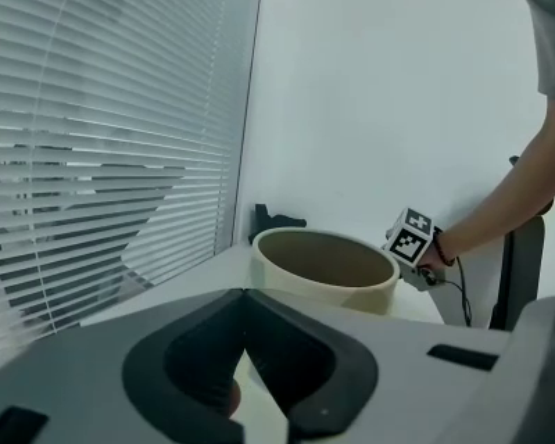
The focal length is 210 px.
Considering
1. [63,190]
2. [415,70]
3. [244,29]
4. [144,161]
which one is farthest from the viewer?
[415,70]

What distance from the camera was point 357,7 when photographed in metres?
0.609

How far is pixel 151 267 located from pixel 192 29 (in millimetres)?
581

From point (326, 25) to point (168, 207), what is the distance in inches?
38.67

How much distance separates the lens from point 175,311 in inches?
3.06

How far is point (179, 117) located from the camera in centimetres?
40.6

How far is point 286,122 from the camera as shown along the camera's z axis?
84.9 centimetres

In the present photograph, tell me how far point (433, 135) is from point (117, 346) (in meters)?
1.009

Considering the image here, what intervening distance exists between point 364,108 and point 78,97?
909 millimetres

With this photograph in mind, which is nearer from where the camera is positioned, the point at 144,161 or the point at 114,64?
the point at 114,64

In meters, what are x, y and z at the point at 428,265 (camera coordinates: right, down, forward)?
(0.283, 0.090, 0.363)

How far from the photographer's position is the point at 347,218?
0.897m

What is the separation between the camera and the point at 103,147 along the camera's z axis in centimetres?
26.7

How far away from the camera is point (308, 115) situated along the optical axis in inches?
32.22

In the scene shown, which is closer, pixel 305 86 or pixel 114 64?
pixel 114 64

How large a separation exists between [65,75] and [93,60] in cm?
5.6

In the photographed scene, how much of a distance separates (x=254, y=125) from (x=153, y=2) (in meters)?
0.482

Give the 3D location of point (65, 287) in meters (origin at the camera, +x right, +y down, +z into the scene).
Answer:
(-0.349, 0.131, 0.251)

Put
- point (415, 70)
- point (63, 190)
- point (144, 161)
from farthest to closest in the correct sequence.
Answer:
point (415, 70) → point (144, 161) → point (63, 190)

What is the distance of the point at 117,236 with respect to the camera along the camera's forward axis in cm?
33.6

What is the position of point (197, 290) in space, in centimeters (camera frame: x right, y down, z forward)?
(-17.1, 15.5, 43.7)

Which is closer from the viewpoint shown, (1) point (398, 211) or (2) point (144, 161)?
(2) point (144, 161)

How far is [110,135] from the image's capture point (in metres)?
0.272
